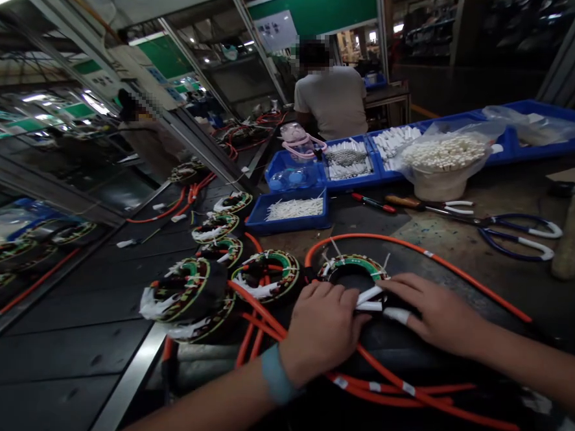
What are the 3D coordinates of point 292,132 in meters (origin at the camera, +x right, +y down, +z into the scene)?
(0.015, -0.308, 0.560)

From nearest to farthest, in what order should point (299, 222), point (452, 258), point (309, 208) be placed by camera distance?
point (452, 258) < point (299, 222) < point (309, 208)

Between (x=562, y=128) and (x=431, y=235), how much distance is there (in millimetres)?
456

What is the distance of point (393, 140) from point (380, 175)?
147mm

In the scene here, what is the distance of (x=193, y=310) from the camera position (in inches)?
14.94

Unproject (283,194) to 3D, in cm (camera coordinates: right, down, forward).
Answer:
(-0.9, -7.9, 58.0)

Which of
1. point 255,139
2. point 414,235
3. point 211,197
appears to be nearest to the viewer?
point 414,235

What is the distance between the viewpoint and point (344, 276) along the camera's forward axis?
361mm

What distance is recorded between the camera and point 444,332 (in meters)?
0.194

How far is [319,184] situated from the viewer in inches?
20.89

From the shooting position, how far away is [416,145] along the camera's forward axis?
34.2 cm

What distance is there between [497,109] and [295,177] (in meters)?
0.624

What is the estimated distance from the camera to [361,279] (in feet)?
1.136

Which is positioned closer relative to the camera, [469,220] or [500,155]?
[469,220]

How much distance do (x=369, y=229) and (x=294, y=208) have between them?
0.720ft

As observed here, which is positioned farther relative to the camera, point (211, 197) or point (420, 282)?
point (211, 197)

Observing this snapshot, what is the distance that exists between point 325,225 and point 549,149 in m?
0.585

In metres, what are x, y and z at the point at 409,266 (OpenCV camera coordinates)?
(0.216, 0.123, 0.333)

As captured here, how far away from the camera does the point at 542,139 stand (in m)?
0.341

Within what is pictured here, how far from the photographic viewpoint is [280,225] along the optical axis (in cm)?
50.2

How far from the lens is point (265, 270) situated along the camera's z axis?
44.7 cm

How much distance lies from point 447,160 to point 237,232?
0.527 meters

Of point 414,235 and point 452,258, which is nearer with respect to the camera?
point 452,258
